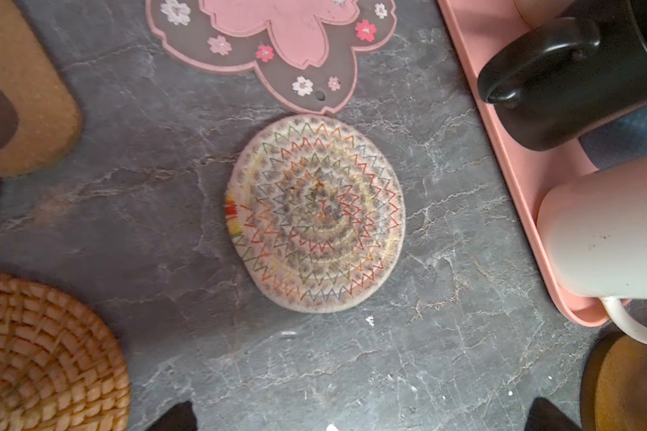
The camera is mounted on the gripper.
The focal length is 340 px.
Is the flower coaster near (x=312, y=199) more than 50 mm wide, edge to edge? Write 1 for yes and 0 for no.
1
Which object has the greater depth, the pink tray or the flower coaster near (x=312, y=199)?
The pink tray
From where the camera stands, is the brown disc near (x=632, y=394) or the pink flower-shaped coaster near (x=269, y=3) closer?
The pink flower-shaped coaster
